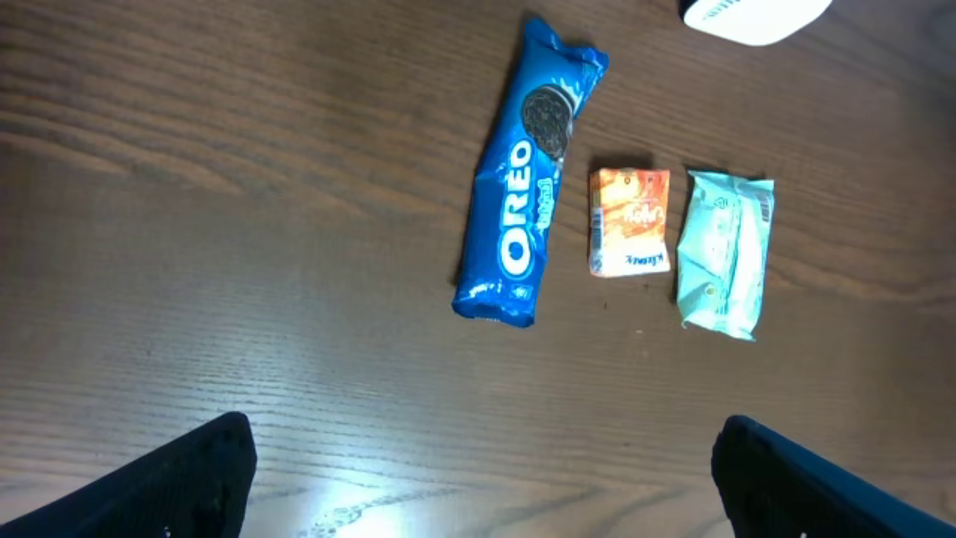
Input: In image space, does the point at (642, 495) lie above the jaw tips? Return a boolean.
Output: false
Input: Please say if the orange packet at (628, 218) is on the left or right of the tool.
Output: right
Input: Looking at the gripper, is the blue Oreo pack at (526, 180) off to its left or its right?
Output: right
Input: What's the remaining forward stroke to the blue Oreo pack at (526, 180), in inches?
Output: 9.1 inches
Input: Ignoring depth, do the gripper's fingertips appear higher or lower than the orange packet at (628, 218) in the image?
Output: lower
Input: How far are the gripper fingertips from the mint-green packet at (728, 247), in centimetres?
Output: 32.6 centimetres
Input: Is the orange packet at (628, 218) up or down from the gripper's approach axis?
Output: down
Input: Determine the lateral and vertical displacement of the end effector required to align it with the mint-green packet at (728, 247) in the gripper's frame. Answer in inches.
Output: 7.2 inches to the right, 2.8 inches down
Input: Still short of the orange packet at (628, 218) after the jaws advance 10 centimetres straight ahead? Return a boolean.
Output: true
